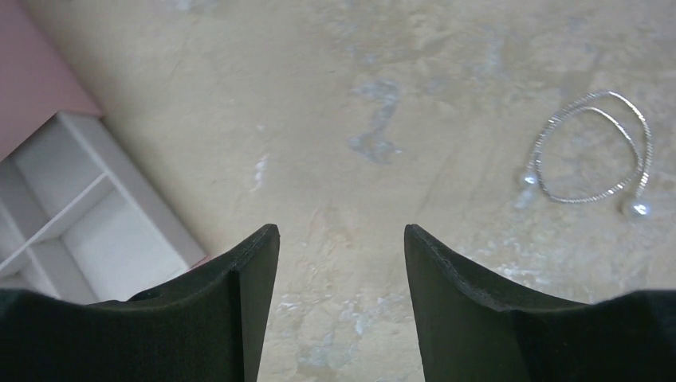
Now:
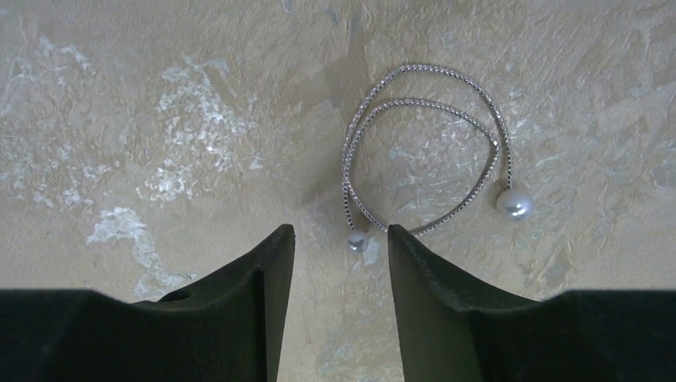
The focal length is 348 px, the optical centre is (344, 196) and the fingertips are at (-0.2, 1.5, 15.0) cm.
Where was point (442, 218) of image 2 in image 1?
[581, 199]
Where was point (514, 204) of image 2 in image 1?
[638, 206]
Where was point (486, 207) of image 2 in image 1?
[612, 207]
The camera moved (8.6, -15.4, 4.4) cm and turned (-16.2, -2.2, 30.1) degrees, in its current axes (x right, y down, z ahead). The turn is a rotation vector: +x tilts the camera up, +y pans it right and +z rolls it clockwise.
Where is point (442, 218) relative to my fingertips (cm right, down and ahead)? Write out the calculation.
In image 1: (581, 199)
Lens distortion: small
Without the rotation = (581, 199) rotated by (16.2, 2.2, -30.1) degrees = (562, -40)
Shift in y = -40 − 218 = -258 px
Pixels from centre = -40 − 196 = -236 px
Depth = (focal length × move down − pixels from centre × move ahead) ÷ shift = (348 × (-15.4) − (-236) × 4.4) ÷ (-258) = (-5359.2 − (-1038.4)) ÷ (-258) = -4320.8 ÷ (-258) = 16.7 cm
Right of the camera = (x − centre x) × depth ÷ focal length = (442 − 344) × 16.7 ÷ 348 = 4.7 cm
Down from the camera = (y − centre y) × depth ÷ focal length = (218 − 196) × 16.7 ÷ 348 = 1.1 cm
From the fingertips = (right, down, depth) − fingertips = (4.7, 1.1, 16.7) − (-0.2, 1.5, 15.0) = (4.9, -0.4, 1.7) cm
Between the fingers? maybe
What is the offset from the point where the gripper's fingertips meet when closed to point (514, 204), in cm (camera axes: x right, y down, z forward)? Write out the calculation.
In image 1: (638, 206)
Lens distortion: small
Without the rotation = (638, 206) rotated by (16.2, 2.2, -30.1) degrees = (626, -68)
Shift in y = -68 − 204 = -272 px
Pixels from centre = -68 − 196 = -264 px
Depth = (focal length × move down − pixels from centre × move ahead) ÷ shift = (348 × (-15.4) − (-264) × 4.4) ÷ (-272) = (-5359.2 − (-1161.6)) ÷ (-272) = -4197.6 ÷ (-272) = 15.4 cm
Right of the camera = (x − centre x) × depth ÷ focal length = (514 − 344) × 15.4 ÷ 348 = 7.5 cm
Down from the camera = (y − centre y) × depth ÷ focal length = (204 − 196) × 15.4 ÷ 348 = 0.4 cm
From the fingertips = (right, down, depth) − fingertips = (7.5, 0.4, 15.4) − (-0.2, 1.5, 15.0) = (7.7, -1.1, 0.4) cm
Between the fingers? no
